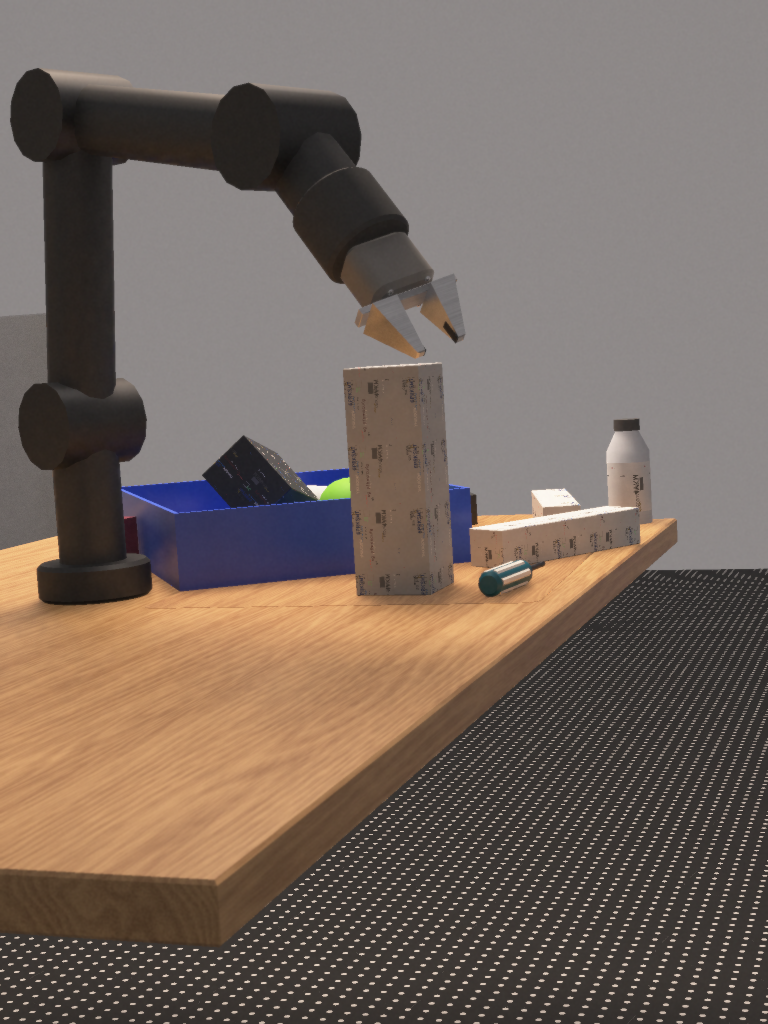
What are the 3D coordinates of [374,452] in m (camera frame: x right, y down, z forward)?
(-0.008, -0.053, 1.438)

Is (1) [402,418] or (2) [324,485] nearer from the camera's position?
(1) [402,418]

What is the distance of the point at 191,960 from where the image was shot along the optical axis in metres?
2.47

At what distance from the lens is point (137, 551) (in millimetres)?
1777

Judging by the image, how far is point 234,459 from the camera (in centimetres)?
170.0

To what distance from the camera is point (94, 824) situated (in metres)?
0.78

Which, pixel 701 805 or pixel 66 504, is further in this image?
pixel 701 805

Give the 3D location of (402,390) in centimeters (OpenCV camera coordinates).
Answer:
(1.6, -10.6, 142.3)

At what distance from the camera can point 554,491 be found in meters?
1.93

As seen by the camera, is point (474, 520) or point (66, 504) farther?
point (474, 520)

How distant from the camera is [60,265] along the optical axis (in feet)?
4.88

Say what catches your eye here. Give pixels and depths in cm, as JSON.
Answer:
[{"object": "box", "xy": [398, 479], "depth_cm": 143.4}, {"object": "screwdriver", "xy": [506, 577], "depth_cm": 140.5}]

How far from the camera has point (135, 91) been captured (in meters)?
1.41

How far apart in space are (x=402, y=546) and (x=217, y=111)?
40.7 centimetres

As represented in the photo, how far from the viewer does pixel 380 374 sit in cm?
142.8

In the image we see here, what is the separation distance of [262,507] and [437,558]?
0.678ft

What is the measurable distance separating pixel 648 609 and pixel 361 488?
158.85 inches

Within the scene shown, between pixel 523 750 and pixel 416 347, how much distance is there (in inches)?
98.83
